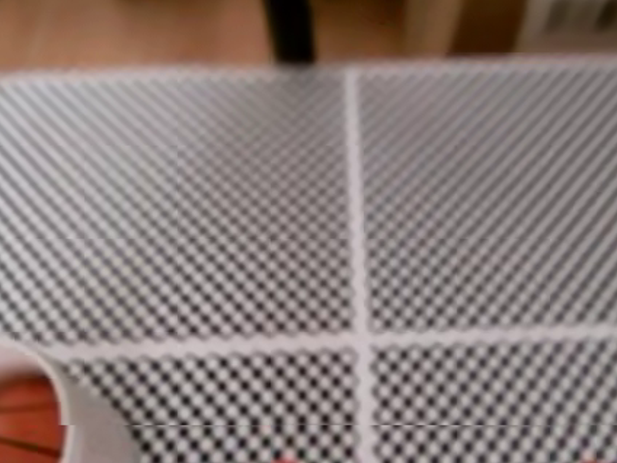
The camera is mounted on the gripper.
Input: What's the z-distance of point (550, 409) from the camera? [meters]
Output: about 0.287 m
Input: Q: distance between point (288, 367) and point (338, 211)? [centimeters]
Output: about 10.7 cm
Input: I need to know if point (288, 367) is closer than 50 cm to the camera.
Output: yes
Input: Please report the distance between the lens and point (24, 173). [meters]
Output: about 0.368 m
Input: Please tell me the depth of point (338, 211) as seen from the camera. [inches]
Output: about 13.6 in
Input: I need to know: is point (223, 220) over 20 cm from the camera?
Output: yes
